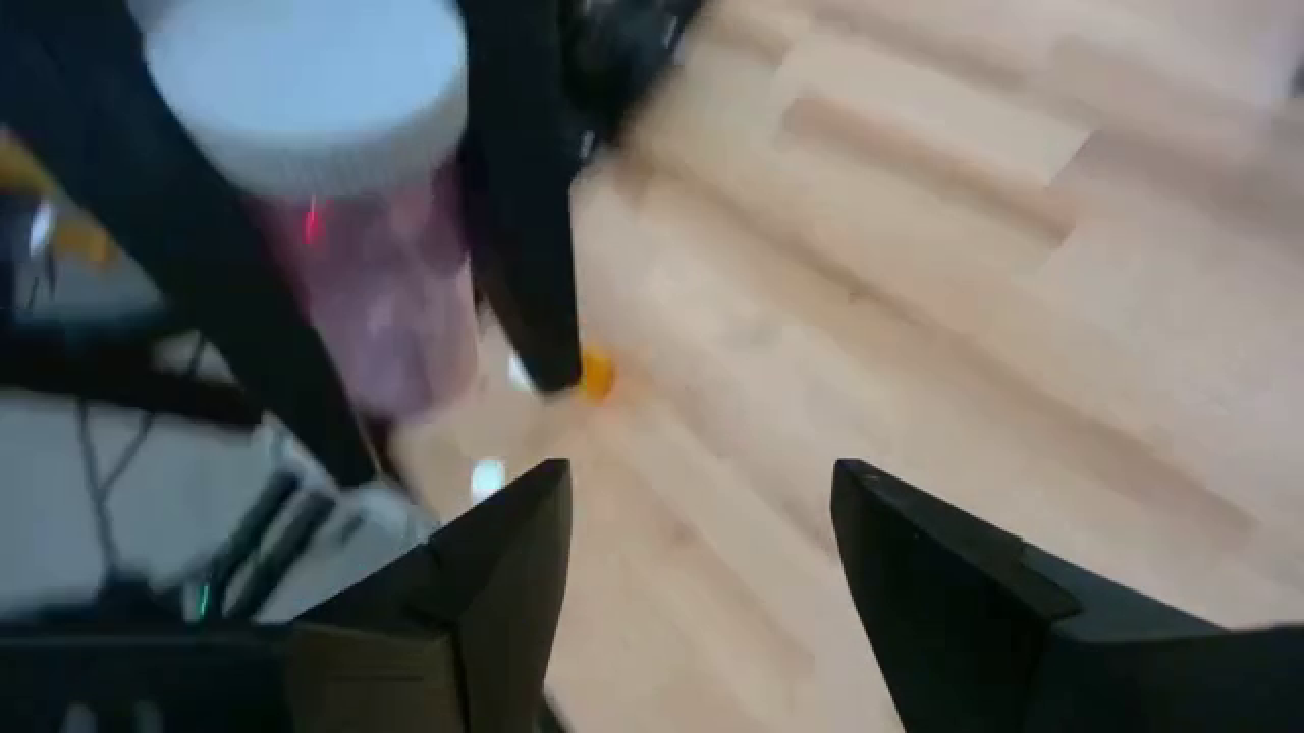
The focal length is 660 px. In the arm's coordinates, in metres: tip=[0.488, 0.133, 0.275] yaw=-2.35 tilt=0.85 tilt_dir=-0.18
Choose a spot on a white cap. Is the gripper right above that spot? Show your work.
White cap: pixel (310, 84)
Spot straight below the gripper: (964, 552)
Gap right in the image ≈ 0.008 m, after correcting for the viewing angle (in raw pixels, the point is left of the landing spot)
Gap up in the image ≈ 0.020 m
Image right, in the arm's axes = (cos(yaw), sin(yaw)) = (cos(-2.35), sin(-2.35)) = (-0.703, -0.711)
Image up, in the arm's axes = (-sin(yaw), cos(yaw)) = (0.711, -0.703)
Move = gap right × image right + gap up × image up = 0.008 × (-0.703, -0.711) + 0.020 × (0.711, -0.703) = (0.009, -0.020) m
Goal = tip + move = (0.488, 0.133) + (0.009, -0.020) = (0.497, 0.113) m
Length of the move = √(0.009² + (-0.020)²) = 0.022 m
Lined up (within 0.02 m)? 0.022 ≥ 0.02, so no
